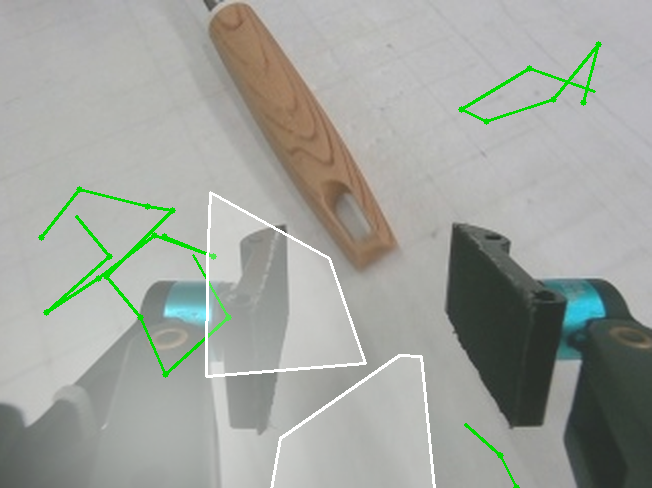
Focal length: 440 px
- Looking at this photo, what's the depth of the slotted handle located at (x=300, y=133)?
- Roughly 15.1 centimeters.
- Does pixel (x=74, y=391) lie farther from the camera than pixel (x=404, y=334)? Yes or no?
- No.
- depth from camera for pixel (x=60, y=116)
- Roughly 18.2 centimeters.
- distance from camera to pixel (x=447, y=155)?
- Roughly 16.7 centimeters.
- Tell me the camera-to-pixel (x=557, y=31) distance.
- Roughly 19.5 centimeters.
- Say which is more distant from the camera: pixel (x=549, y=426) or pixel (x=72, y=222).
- Pixel (x=72, y=222).
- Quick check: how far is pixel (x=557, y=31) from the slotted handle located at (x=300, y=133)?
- Roughly 13.2 centimeters.
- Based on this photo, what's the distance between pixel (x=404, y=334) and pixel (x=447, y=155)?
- Roughly 7.1 centimeters.
